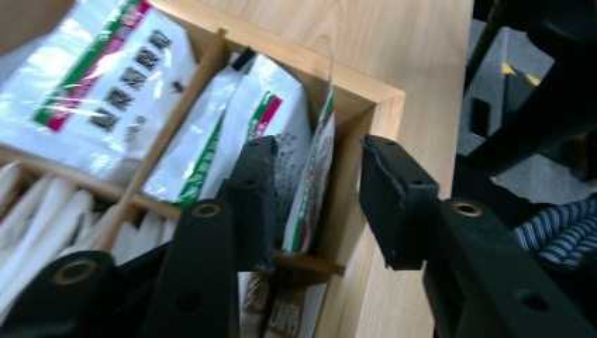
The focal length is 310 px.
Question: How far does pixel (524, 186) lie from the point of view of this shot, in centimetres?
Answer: Depth: 97.7 centimetres.

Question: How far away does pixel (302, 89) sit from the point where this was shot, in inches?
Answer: About 5.1 inches.

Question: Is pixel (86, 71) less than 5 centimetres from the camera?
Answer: No

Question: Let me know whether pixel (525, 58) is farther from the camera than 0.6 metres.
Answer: Yes

